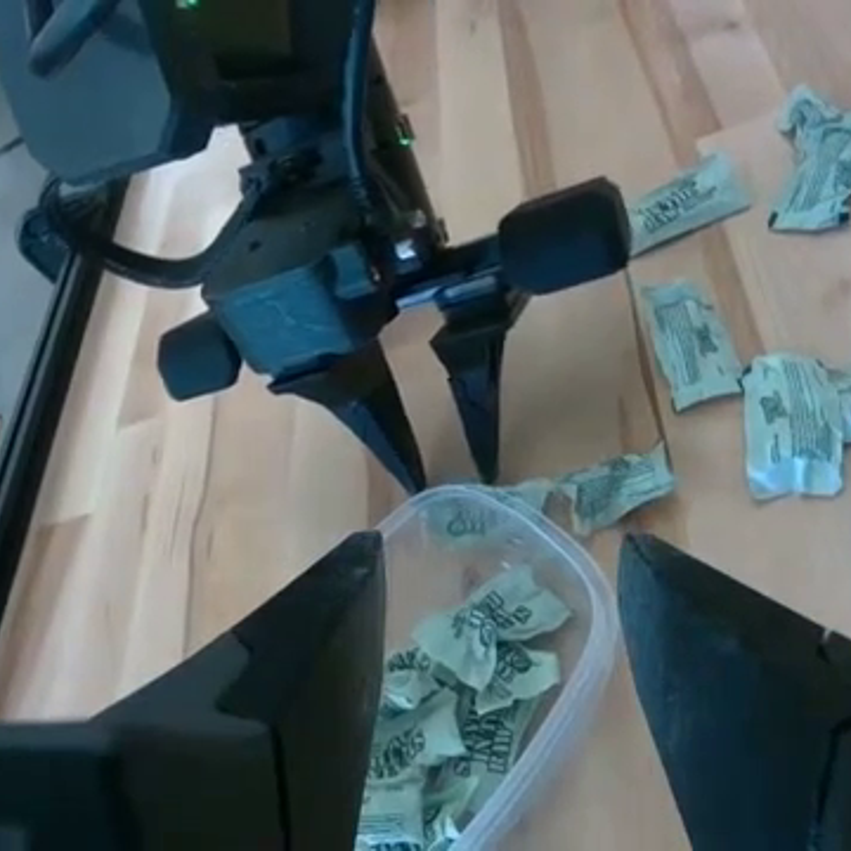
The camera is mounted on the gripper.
The span of the pale green packet at 689,332 from edge to edge is 2.8 centimeters.
